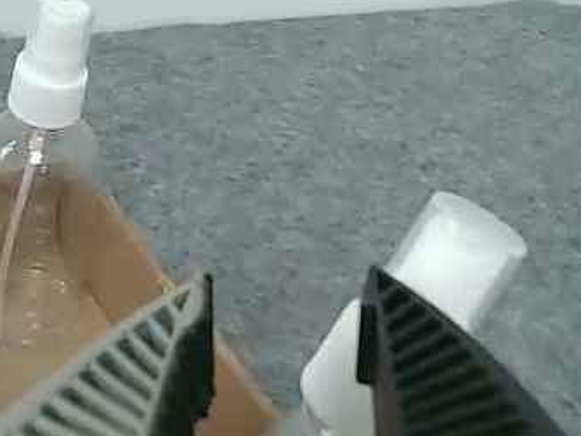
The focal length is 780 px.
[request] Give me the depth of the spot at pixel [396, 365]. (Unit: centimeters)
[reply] 10.8 centimeters
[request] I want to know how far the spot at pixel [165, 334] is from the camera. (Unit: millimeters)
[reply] 112 millimeters
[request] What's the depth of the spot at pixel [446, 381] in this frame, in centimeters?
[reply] 10.4 centimeters
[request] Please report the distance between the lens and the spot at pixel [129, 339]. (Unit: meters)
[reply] 0.110 meters
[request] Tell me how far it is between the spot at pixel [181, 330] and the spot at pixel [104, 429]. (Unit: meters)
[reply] 0.023 meters
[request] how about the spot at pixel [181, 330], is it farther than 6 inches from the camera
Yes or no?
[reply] No
